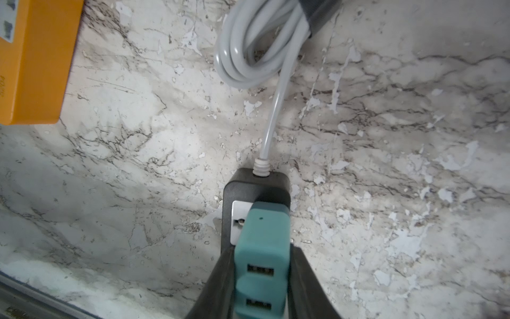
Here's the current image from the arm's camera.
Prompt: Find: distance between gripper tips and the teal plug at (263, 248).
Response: Around 23 millimetres.

